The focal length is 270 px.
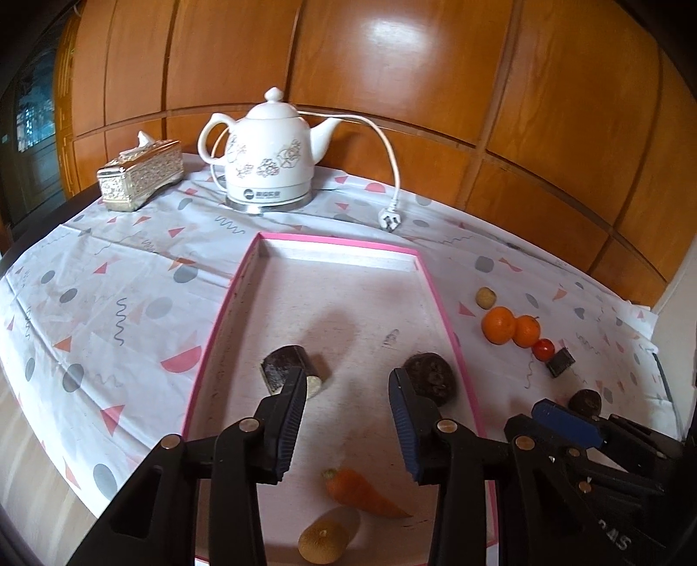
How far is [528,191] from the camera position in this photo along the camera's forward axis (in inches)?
15.84

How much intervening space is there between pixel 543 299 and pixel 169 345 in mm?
505

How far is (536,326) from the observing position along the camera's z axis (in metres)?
0.256

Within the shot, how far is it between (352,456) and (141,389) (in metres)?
0.167

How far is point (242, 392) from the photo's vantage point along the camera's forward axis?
17.5 cm

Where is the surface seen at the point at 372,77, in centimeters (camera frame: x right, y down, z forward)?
(4.7, -40.2, 34.8)

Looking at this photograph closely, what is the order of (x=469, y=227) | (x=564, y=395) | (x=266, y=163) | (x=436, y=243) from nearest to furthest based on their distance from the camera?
1. (x=564, y=395)
2. (x=266, y=163)
3. (x=436, y=243)
4. (x=469, y=227)

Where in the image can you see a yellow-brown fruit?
(323, 542)

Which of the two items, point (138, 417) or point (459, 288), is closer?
point (138, 417)

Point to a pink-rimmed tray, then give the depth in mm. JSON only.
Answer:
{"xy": [399, 304], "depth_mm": 271}

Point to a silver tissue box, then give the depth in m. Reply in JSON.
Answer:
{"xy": [140, 174], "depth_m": 0.338}

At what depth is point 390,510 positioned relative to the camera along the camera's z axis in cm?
12.7

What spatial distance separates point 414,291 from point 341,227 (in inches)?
5.23

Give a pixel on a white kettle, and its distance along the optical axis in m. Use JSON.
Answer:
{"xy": [272, 157], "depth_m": 0.327}

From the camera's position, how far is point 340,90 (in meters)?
0.377

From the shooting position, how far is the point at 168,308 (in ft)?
0.729

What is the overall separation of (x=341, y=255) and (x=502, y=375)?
220 millimetres

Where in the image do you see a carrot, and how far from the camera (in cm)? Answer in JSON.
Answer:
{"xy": [362, 494], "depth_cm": 12.8}

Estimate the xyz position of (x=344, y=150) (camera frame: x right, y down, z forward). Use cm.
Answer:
(-0.3, -29.5, 45.7)

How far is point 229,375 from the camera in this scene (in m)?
0.183

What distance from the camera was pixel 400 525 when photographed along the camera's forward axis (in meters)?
0.122

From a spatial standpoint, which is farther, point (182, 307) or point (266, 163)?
point (266, 163)

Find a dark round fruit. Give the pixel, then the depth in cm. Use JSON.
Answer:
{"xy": [434, 377], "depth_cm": 18.4}
